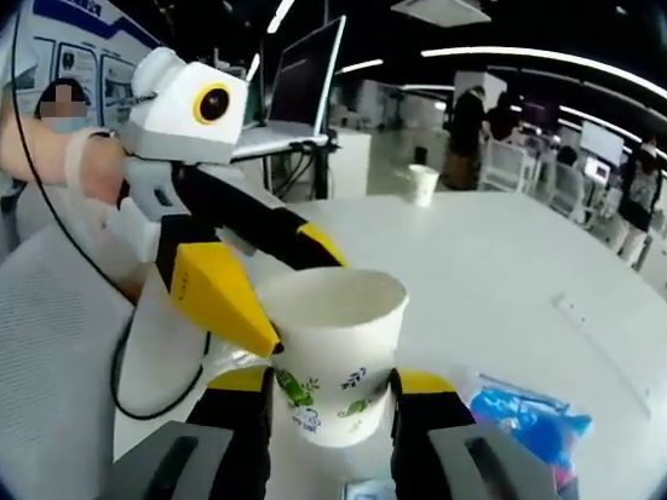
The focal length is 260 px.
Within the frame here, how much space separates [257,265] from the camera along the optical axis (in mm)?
347

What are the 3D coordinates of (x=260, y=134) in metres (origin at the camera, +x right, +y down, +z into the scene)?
(-0.154, -0.248, 0.497)

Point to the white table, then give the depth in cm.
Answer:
[509,288], 31.8 cm

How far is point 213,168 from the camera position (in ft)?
0.521

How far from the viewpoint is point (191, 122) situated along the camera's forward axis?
4.68 inches

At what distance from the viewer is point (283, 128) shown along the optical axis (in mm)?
499

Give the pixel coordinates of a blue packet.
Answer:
[521,419]

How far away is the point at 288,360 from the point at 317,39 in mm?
556

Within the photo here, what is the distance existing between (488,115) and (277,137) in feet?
9.779

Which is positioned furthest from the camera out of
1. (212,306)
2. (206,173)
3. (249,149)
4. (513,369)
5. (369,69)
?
(369,69)

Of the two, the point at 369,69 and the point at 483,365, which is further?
the point at 369,69

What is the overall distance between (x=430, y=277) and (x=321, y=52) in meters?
0.438

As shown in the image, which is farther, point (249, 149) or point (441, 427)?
point (249, 149)

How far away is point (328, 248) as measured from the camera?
0.514 feet

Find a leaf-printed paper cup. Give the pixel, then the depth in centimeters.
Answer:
[329,351], 8.1 centimeters

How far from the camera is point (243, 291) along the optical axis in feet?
0.296

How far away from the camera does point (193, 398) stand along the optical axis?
0.172m

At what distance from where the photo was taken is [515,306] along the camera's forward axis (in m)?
0.284

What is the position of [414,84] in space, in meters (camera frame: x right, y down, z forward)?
(1.530, -3.106, 3.905)

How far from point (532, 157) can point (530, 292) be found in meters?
3.068
